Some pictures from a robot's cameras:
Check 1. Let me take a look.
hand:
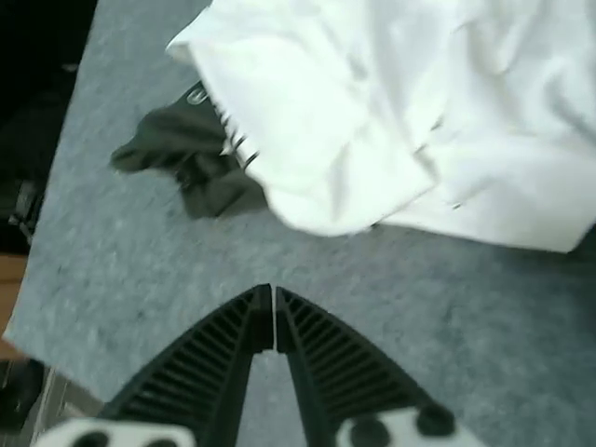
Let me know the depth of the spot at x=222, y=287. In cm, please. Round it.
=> 29 cm
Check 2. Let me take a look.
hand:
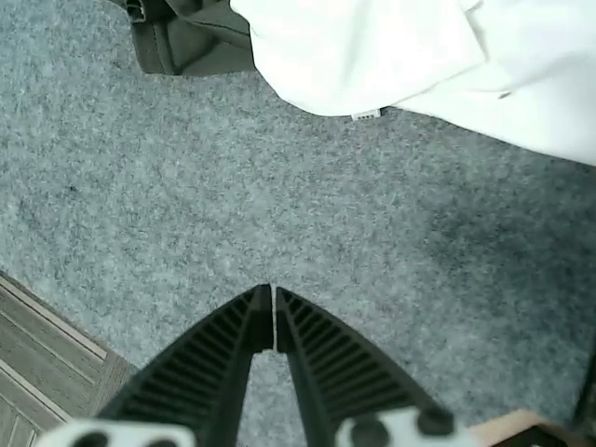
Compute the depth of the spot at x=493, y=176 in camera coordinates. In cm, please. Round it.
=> 18 cm
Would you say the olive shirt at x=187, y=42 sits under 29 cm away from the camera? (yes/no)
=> yes
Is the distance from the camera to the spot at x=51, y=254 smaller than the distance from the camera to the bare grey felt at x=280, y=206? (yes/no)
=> no
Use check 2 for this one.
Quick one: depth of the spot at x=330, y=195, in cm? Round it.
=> 21 cm
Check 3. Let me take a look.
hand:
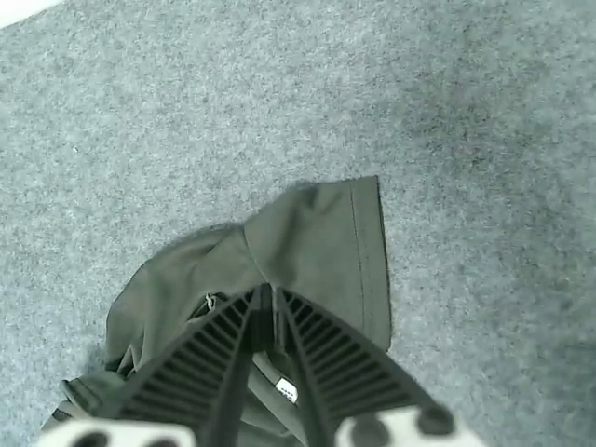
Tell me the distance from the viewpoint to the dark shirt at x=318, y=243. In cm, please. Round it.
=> 28 cm
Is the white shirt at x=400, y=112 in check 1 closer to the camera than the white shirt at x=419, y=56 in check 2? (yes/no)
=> no
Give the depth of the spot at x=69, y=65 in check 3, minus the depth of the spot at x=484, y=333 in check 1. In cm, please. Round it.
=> 13 cm
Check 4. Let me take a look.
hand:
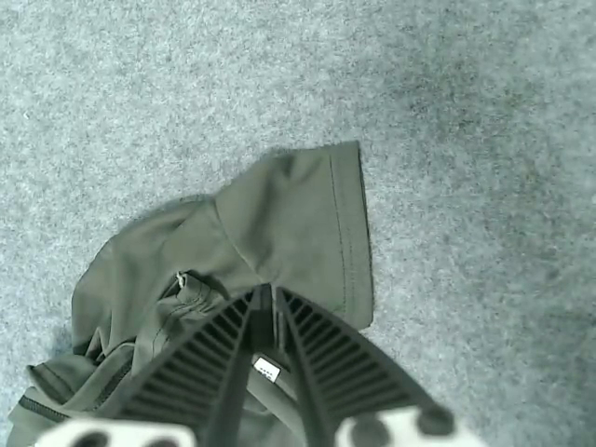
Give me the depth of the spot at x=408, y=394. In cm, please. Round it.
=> 8 cm
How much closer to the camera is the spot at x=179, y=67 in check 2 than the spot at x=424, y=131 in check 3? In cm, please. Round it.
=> 6 cm
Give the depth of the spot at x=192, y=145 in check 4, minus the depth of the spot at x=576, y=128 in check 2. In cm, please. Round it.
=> 13 cm
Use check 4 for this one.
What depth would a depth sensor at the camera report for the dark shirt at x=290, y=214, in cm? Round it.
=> 26 cm
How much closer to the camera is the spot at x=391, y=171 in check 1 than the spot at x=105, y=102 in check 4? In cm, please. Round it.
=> 7 cm
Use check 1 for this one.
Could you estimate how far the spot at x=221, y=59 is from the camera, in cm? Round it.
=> 26 cm
